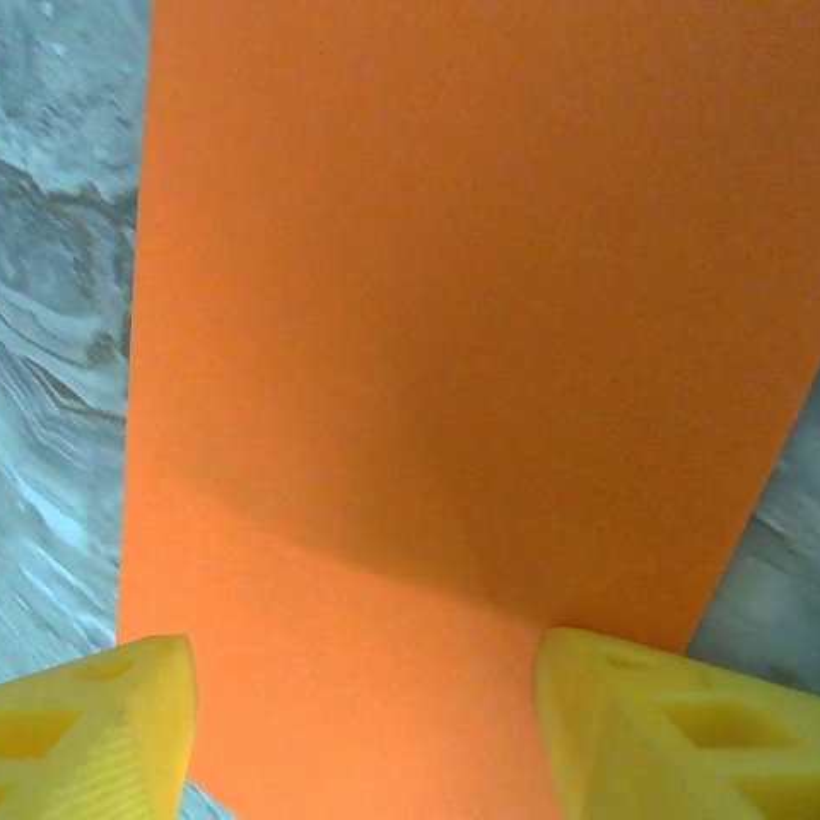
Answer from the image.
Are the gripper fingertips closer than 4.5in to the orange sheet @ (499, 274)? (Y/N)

Y

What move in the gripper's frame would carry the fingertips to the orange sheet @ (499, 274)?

right by 0.6in; up by 2.0in; forward by 0.5in

